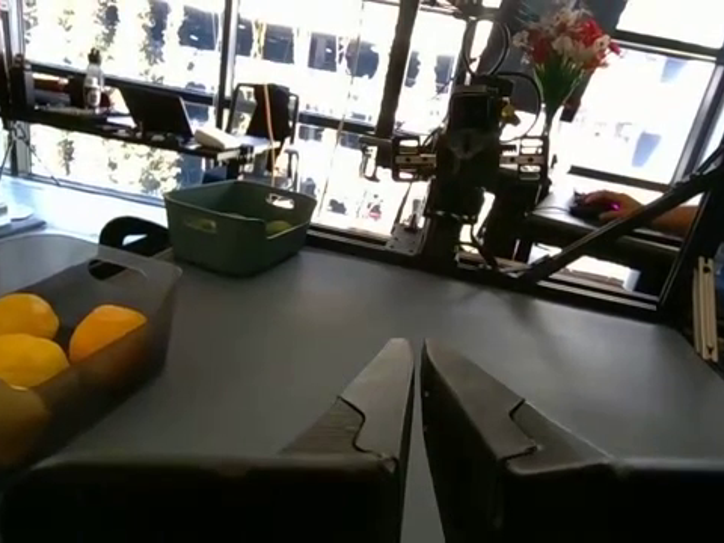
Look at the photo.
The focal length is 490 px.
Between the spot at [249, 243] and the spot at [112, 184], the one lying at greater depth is the spot at [112, 184].
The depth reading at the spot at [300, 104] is 3.15 m.
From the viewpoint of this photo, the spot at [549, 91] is 1.01 m away.
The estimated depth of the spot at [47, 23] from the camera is 3.06 m.
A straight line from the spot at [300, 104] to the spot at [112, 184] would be 1.46 m long.
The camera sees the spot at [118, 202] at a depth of 3.40 m.
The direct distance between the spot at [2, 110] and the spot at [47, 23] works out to 1.45 m.
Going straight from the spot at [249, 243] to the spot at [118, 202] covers 3.24 m.
